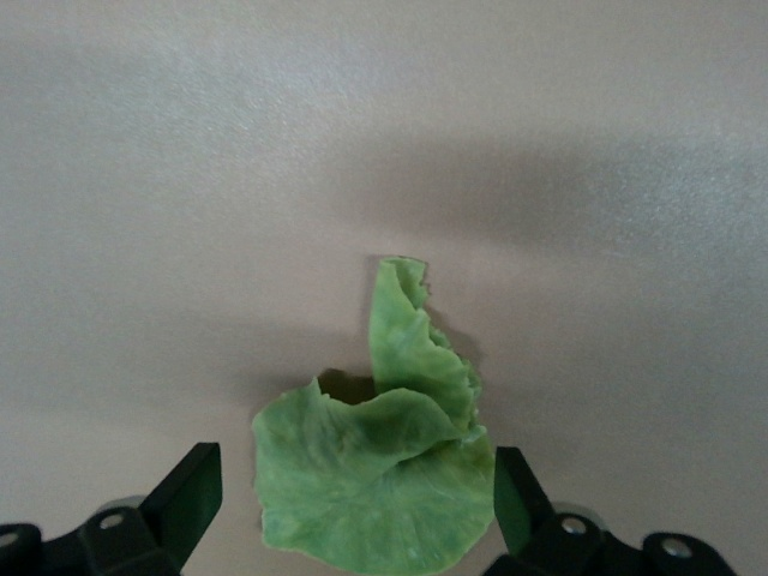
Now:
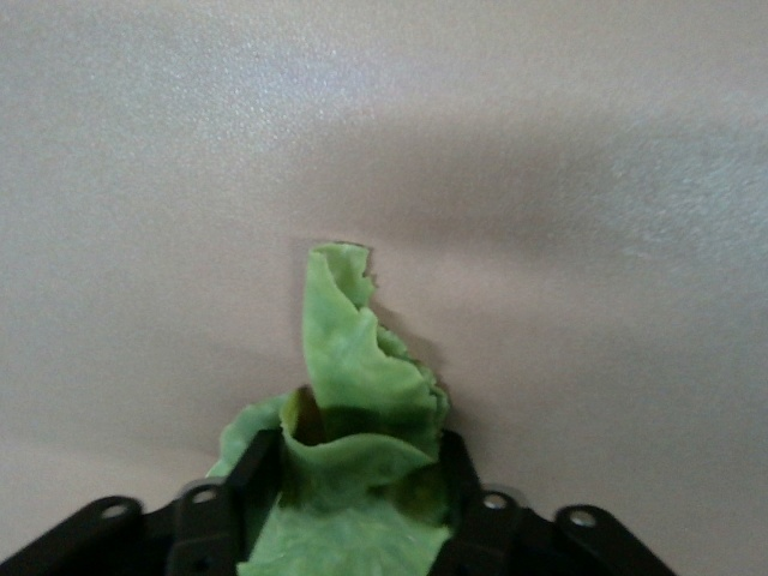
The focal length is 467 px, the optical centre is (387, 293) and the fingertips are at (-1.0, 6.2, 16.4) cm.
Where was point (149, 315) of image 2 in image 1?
[230, 311]
